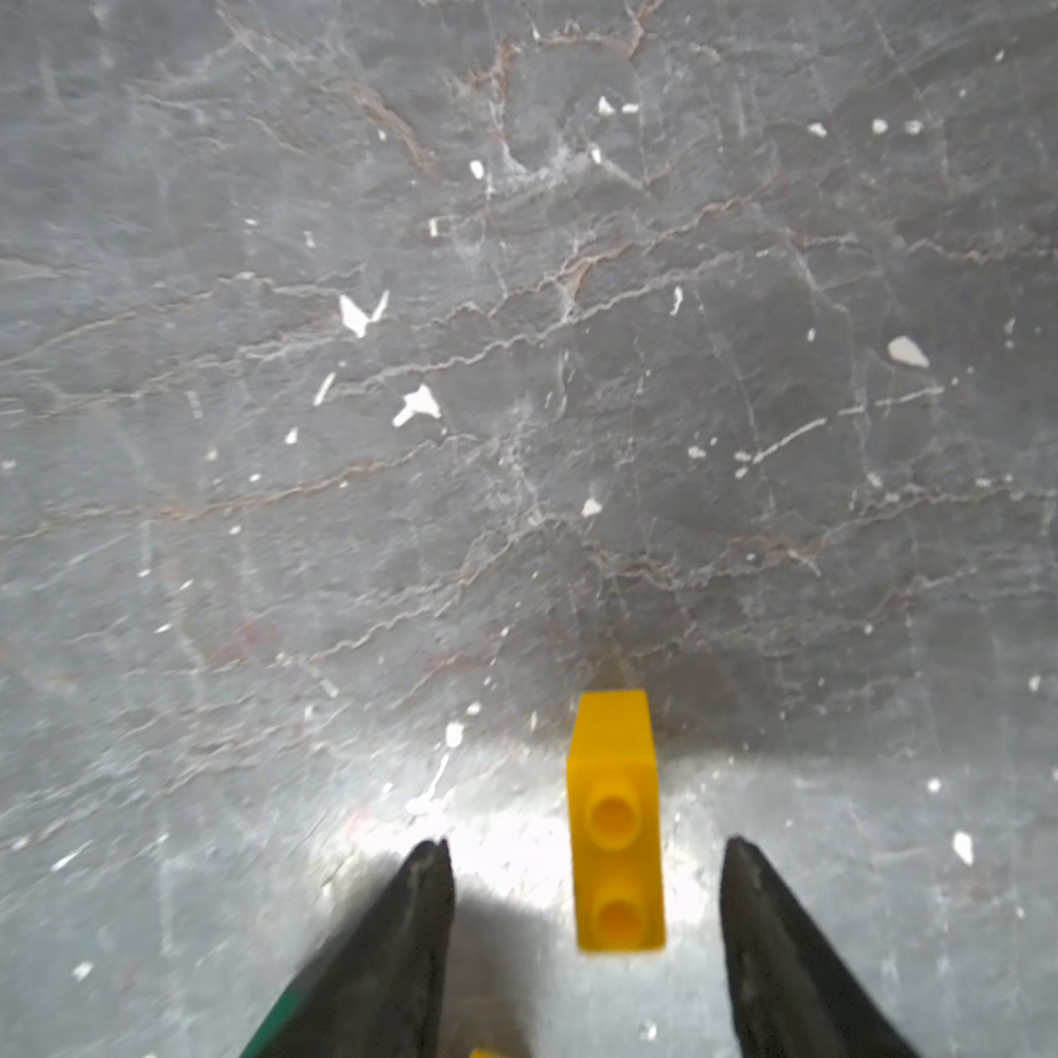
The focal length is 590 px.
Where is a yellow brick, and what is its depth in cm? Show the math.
Pixel: (603, 865)
Opposite edges: (569, 824), (658, 819)
Apparent size = sqrt((658 - 569)^2 + (824 - 819)^2) = 89 px
Actual size ≈ 1.5 cm
Depth = focal length * actual size / apparent size = 590 * 1.5 / 89 = 9.9 cm
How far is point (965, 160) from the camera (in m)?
0.130
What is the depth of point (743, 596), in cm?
13.5
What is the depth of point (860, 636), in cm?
13.4
